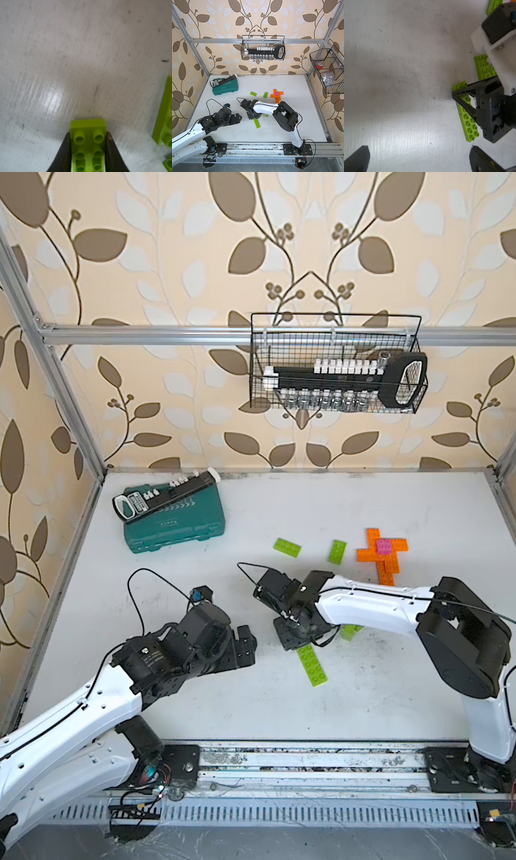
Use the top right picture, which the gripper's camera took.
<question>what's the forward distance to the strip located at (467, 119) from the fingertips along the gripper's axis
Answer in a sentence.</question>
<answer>The gripper's remaining advance to be level with the strip located at (467, 119) is 114 mm.</answer>
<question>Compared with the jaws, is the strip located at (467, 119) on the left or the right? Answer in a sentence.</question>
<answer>With respect to the fingers, the strip located at (467, 119) is located on the right.</answer>
